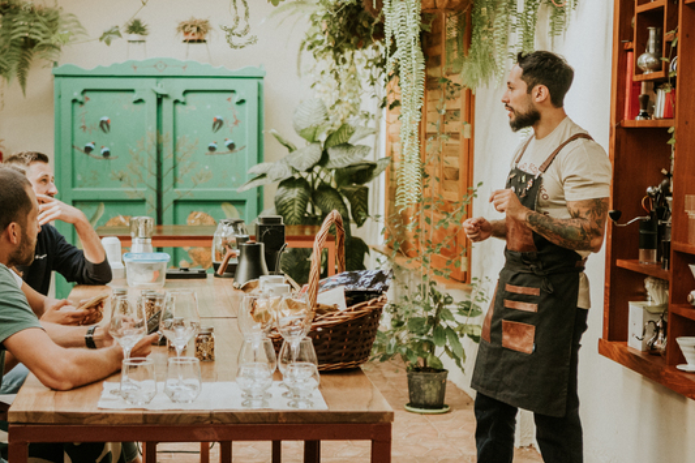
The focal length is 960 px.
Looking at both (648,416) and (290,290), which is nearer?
(290,290)

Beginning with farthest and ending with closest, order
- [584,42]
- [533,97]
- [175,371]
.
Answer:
1. [584,42]
2. [533,97]
3. [175,371]

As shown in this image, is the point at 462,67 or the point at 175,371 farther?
the point at 462,67

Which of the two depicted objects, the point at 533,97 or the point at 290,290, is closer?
the point at 290,290

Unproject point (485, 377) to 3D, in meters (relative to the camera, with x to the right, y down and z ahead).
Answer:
(0.48, 0.51, 3.41)

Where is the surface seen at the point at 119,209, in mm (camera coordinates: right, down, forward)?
(-1857, -180, 7733)

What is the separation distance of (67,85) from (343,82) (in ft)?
7.43

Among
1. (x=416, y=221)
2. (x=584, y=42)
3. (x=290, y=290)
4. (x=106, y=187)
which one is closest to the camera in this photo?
(x=290, y=290)

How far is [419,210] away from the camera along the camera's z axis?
18.4 ft

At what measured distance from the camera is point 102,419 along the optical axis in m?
1.96

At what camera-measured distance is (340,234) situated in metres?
2.84

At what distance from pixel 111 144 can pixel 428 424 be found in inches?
154

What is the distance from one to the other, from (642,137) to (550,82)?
540 mm

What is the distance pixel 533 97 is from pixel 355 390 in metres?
1.46

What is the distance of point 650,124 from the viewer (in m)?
3.43

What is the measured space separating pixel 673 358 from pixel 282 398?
1765 mm

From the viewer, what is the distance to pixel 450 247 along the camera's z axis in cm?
584

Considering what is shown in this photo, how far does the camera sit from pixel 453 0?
12.9ft

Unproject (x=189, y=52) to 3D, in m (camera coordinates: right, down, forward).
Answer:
(-1.35, -1.53, 8.16)

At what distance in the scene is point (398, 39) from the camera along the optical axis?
3525 millimetres

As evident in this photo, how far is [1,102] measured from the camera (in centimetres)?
798

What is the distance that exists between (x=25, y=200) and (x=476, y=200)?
11.5ft

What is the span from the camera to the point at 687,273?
333cm
